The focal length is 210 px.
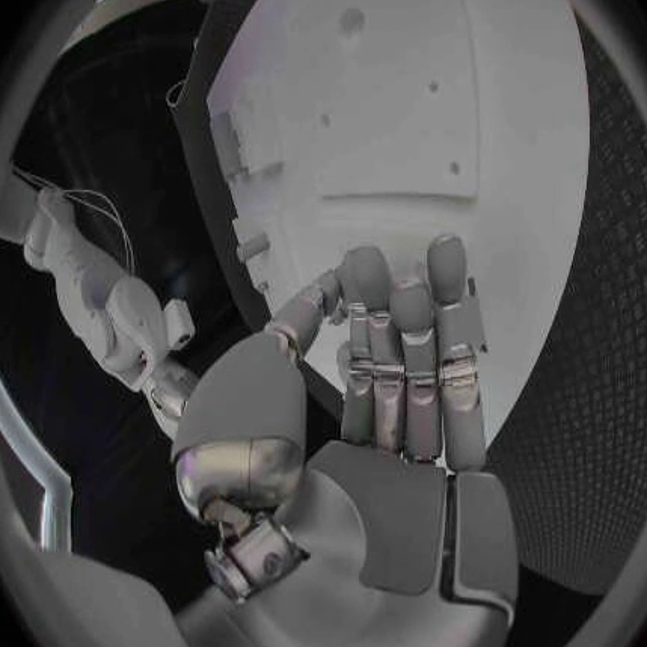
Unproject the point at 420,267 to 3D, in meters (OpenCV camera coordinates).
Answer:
(0.057, -0.027, 0.112)

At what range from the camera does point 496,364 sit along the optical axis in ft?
0.317

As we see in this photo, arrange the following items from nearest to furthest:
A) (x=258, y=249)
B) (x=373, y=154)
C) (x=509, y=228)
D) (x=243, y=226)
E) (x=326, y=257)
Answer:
(x=509, y=228) < (x=373, y=154) < (x=326, y=257) < (x=258, y=249) < (x=243, y=226)

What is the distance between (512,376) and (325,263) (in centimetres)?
16.1

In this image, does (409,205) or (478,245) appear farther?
(409,205)

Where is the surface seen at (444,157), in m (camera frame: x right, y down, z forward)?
(0.053, -0.060, 0.070)

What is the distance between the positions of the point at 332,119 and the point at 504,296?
0.127 metres

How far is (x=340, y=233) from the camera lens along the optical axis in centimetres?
15.1

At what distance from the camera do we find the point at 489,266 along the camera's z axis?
0.265 feet

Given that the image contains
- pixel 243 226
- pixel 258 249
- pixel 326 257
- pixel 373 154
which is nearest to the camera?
pixel 373 154

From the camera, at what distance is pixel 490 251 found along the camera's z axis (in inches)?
3.05

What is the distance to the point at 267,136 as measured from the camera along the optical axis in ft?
0.478

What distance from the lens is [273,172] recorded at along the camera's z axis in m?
0.178

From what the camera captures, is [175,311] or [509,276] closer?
[509,276]

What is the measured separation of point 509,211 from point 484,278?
31mm

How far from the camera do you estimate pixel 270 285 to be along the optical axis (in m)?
0.286

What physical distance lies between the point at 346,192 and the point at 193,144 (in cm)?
47.3

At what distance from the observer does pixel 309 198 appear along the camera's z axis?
15.8 cm

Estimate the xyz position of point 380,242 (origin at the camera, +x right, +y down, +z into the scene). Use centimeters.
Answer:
(3.7, -4.3, 12.7)

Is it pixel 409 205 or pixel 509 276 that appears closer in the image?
pixel 509 276

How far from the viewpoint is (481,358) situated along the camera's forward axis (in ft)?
0.342

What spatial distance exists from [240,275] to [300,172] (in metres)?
0.347

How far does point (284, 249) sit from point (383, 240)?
122 millimetres
